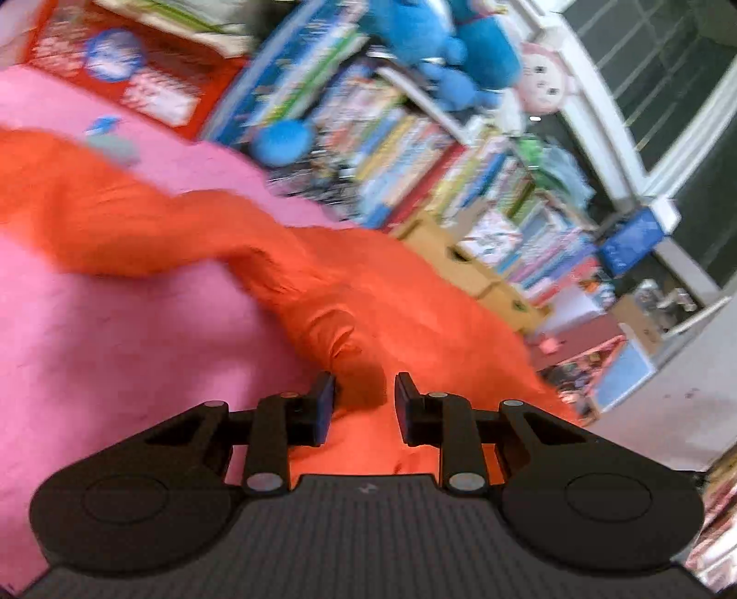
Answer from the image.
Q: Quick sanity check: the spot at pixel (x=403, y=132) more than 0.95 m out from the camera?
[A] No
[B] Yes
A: A
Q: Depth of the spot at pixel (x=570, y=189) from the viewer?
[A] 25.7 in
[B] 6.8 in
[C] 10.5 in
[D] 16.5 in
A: A
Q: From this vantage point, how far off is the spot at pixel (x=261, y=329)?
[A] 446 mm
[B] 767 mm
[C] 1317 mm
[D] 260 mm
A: D
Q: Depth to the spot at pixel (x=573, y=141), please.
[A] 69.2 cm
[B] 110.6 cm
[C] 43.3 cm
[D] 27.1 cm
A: A
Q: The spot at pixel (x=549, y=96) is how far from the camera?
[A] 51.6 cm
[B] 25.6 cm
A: A
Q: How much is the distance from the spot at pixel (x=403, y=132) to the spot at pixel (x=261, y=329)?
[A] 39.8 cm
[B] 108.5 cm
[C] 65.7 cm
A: A
